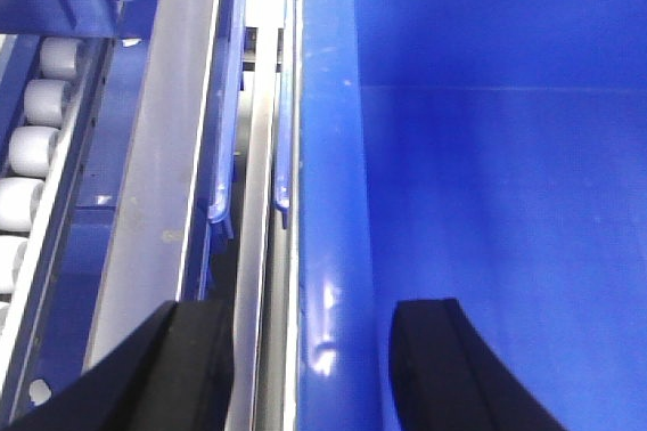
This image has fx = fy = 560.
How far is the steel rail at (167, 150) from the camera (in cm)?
31.3
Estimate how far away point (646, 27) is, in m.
0.309
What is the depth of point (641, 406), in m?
0.267
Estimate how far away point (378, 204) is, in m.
0.314
